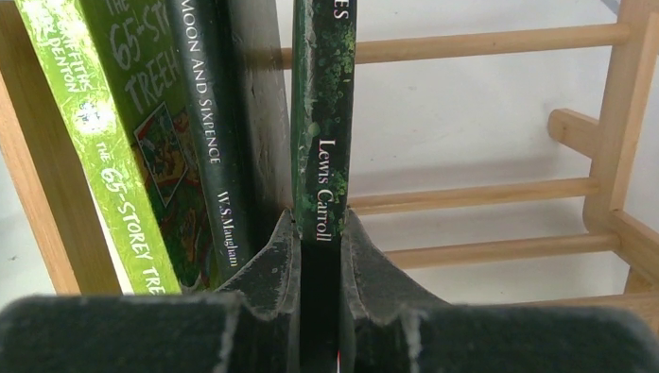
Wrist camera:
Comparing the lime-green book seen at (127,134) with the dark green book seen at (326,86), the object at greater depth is the lime-green book.
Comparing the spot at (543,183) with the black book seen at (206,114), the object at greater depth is the spot at (543,183).
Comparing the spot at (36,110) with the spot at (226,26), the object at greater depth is the spot at (36,110).
